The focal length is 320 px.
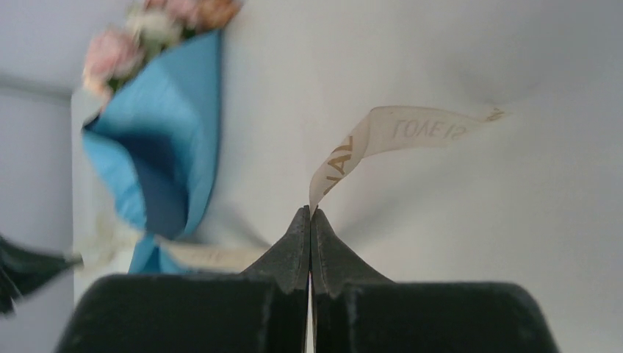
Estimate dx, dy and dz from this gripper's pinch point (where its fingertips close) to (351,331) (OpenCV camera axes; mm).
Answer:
(5, -2, -119)

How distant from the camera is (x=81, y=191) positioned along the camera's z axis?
2.399 feet

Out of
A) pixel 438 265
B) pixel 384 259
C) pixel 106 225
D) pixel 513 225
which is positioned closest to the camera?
pixel 513 225

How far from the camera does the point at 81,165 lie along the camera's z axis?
2.431ft

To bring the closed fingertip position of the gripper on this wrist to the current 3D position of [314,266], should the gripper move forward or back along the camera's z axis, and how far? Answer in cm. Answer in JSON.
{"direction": "back", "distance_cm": 6.8}

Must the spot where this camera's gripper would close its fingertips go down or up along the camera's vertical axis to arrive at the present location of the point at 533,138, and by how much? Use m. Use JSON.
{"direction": "up", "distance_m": 0.043}

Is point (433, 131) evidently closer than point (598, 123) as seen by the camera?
No

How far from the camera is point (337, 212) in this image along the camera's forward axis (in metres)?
0.308

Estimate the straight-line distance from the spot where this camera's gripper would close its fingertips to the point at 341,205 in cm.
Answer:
15.9

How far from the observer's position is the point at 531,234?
0.700 feet

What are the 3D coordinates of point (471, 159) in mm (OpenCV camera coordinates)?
(118, -13, 238)

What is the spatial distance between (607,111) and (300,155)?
0.245 metres

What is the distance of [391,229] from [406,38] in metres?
0.166

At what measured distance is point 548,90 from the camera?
211 mm

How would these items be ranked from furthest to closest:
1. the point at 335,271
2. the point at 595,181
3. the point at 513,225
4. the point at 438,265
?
the point at 438,265, the point at 513,225, the point at 595,181, the point at 335,271

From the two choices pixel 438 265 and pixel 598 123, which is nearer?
pixel 598 123

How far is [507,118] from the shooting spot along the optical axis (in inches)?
8.85

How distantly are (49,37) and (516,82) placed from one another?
86.9 centimetres

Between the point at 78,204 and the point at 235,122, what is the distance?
579 millimetres

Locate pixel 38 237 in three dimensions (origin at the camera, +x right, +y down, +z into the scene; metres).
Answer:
(-0.652, 0.143, 0.741)

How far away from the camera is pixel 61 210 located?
783 millimetres

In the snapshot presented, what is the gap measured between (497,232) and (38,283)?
56.6 centimetres

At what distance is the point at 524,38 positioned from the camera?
8.67 inches

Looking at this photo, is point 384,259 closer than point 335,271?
No

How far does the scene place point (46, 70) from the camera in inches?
30.21

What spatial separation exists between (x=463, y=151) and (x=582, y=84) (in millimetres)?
81

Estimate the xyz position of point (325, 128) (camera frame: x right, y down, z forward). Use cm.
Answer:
(1.1, -4.9, 32.1)
